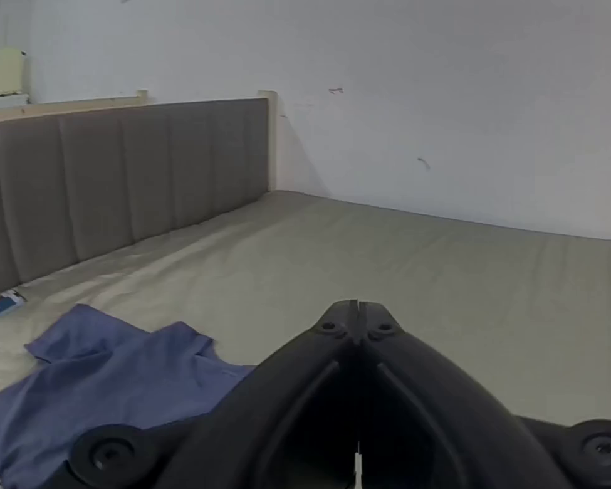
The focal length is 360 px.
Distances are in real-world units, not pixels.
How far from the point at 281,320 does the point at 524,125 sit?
34.63 inches

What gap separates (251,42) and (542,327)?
1.374 meters

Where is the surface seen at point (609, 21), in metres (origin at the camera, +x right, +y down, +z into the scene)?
(0.876, -0.591, 0.616)

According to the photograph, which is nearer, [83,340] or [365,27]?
[83,340]

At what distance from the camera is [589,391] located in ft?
1.313

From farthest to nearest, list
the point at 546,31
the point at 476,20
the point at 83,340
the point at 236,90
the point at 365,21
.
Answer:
1. the point at 236,90
2. the point at 365,21
3. the point at 476,20
4. the point at 546,31
5. the point at 83,340

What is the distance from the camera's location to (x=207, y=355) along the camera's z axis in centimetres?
55.2

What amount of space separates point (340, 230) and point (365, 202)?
0.982 ft

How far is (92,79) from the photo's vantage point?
1.948 m

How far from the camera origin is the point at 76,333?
0.543 meters

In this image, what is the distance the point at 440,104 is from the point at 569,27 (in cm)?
48.4

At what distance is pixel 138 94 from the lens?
1.706 metres

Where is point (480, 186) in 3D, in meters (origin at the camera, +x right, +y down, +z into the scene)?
(0.555, -0.167, 1.031)

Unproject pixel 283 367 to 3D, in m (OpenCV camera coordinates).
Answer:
(-0.006, 0.030, 0.085)

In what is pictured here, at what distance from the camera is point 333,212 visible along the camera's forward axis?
1157 mm

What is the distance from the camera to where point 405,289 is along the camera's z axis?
0.724m

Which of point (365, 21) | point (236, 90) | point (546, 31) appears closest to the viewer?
point (546, 31)

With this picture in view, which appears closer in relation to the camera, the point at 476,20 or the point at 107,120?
the point at 107,120

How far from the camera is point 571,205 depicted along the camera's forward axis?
0.898 m

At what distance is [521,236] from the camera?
0.930 metres

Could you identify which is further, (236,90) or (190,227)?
(236,90)

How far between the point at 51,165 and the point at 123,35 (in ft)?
5.008

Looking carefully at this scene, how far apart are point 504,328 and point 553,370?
0.130 m
